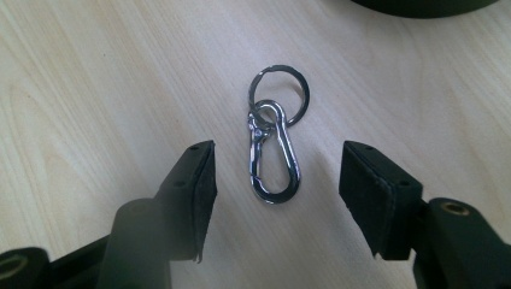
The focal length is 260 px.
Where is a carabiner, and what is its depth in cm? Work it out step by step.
Pixel: (262, 129)
Opposite edges: (272, 101), (275, 202)
Span in the image = √((275 − 272)² + (202 − 101)²) = 101 px
Physical span ≈ 4.9 cm
Distance from the camera = focal length × physical span / span in the image = 260 × 4.9 / 101 = 12.6 cm
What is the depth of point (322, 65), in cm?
13.3
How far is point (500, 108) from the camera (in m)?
0.127
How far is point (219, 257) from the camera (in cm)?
12.4
